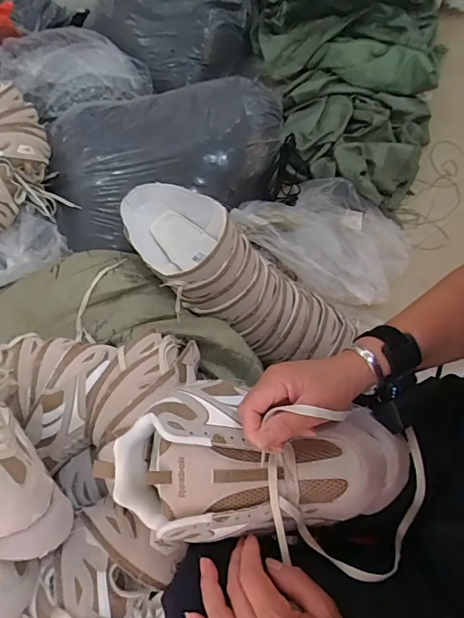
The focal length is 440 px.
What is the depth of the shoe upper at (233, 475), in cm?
41.6
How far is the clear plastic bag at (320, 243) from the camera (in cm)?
102.6
